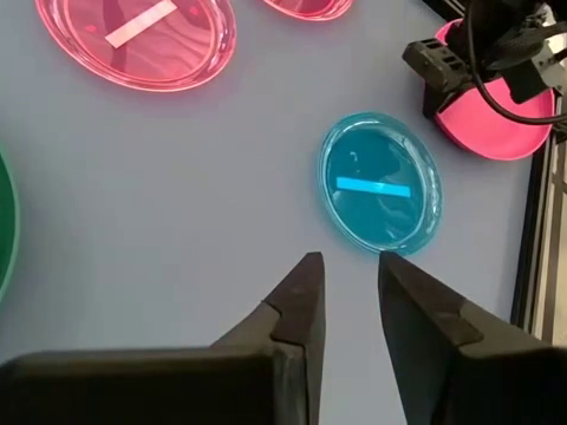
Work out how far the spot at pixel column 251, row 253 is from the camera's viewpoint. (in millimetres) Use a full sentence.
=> Relative to the camera, the spot at pixel column 251, row 253 sits at a depth of 334 millimetres.
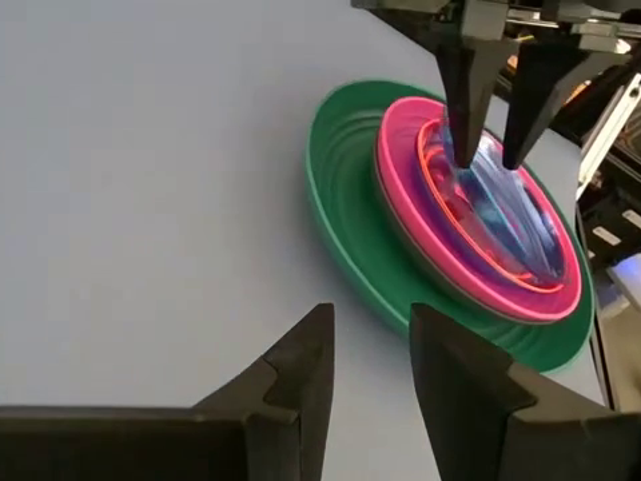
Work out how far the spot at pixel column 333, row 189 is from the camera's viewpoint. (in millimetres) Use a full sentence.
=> Relative to the camera, the spot at pixel column 333, row 189 sits at a depth of 277 millimetres.
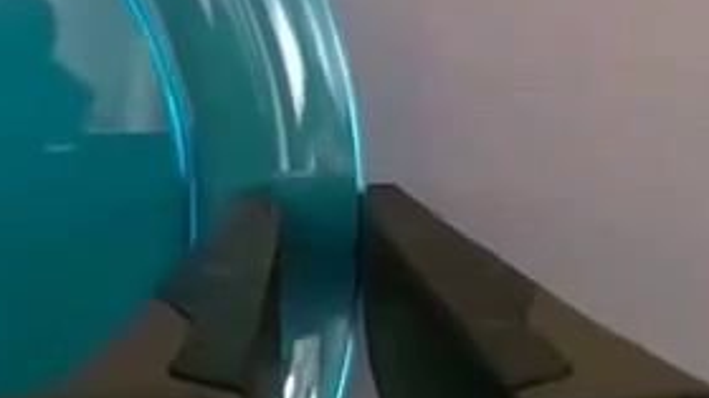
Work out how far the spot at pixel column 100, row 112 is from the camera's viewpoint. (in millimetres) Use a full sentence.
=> Relative to the camera, the spot at pixel column 100, row 112 sits at a depth of 107 millimetres.
